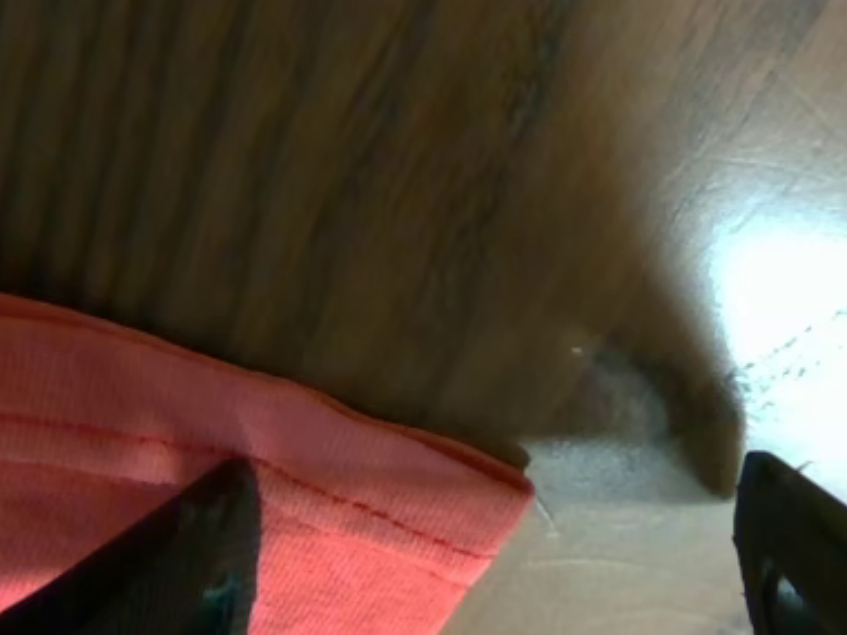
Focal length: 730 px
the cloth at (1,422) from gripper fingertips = 0.06 m
